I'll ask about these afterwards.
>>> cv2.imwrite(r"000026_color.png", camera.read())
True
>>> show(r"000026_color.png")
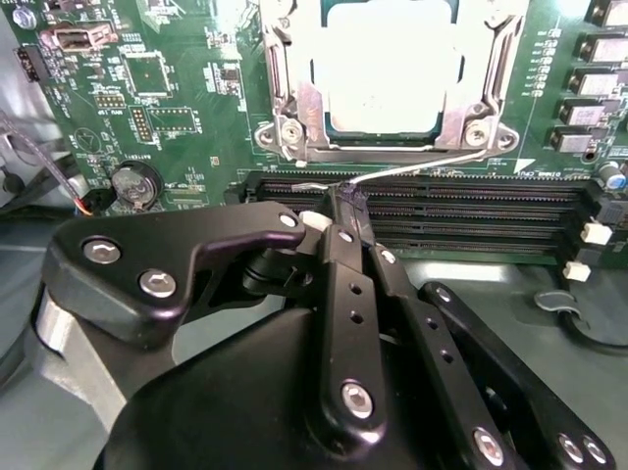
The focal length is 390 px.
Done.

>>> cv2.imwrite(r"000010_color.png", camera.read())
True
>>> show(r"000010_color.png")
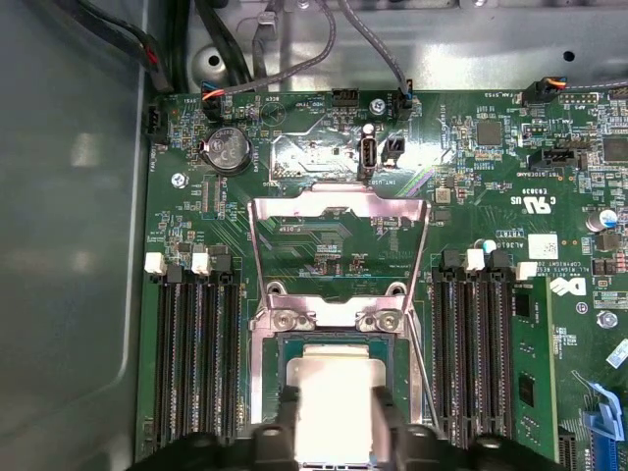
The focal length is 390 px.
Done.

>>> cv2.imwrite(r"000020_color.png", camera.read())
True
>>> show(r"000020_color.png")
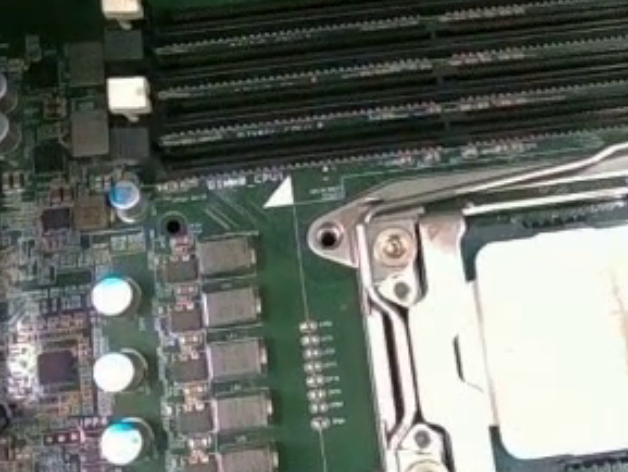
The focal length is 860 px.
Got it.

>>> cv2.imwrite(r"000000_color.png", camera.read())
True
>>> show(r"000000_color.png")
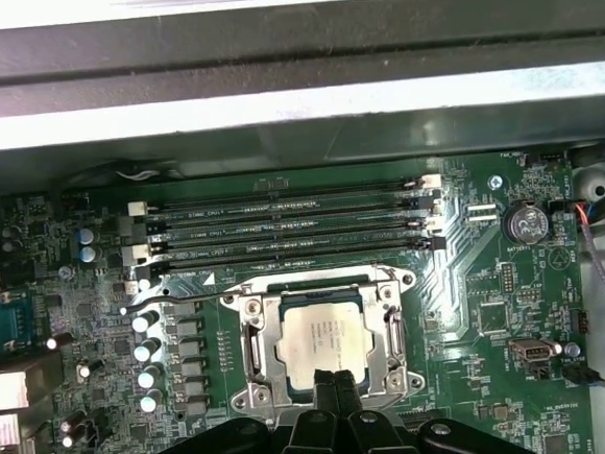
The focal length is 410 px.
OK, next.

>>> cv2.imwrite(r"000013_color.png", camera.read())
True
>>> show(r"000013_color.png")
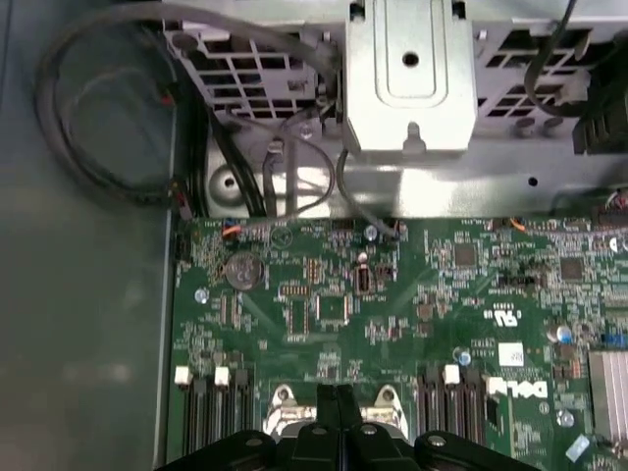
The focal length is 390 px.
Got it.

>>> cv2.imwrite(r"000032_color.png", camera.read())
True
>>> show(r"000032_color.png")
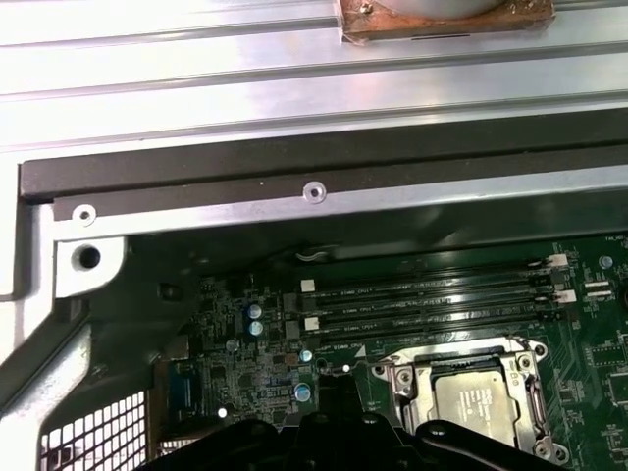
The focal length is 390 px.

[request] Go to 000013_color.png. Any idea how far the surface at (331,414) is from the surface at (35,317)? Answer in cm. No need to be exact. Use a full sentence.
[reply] distance from the surface at (331,414) to the surface at (35,317) is roughly 10 centimetres
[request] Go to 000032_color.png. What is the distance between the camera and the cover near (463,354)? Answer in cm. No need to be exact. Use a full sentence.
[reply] The range from the camera to the cover near (463,354) is 22 centimetres.
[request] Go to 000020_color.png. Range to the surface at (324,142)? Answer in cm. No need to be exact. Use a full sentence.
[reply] The camera's distance to the surface at (324,142) comes out to 18 centimetres.
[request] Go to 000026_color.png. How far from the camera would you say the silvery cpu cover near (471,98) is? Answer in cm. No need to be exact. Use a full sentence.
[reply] Relative to the camera, the silvery cpu cover near (471,98) sits at a depth of 13 centimetres.
